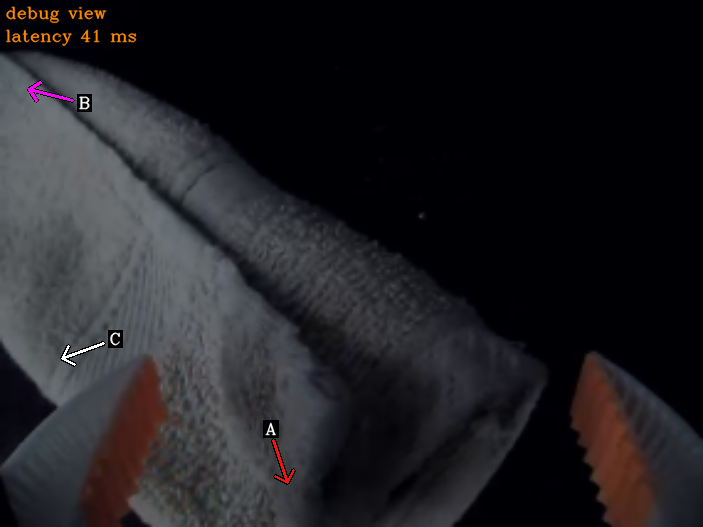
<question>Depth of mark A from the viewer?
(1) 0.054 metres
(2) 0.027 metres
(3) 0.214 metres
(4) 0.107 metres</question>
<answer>(4)</answer>
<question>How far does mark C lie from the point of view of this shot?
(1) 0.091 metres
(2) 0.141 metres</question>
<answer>(2)</answer>
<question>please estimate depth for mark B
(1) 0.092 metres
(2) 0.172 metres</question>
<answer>(2)</answer>
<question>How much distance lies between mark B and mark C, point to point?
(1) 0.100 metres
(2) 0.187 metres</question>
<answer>(1)</answer>
